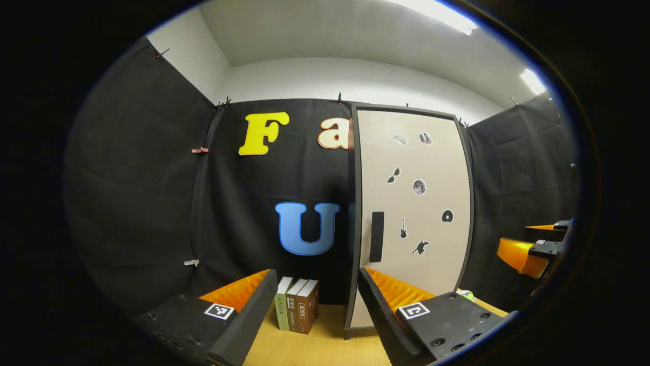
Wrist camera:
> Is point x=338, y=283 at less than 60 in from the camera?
Yes
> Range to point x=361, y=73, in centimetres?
Around 111.4 cm.
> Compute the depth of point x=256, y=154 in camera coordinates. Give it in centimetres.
Roughly 86.9 cm.
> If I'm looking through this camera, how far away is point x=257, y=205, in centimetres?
Maybe 81.1 cm.
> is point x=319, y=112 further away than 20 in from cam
Yes
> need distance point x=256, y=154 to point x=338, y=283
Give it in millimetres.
Looks like 883 mm.
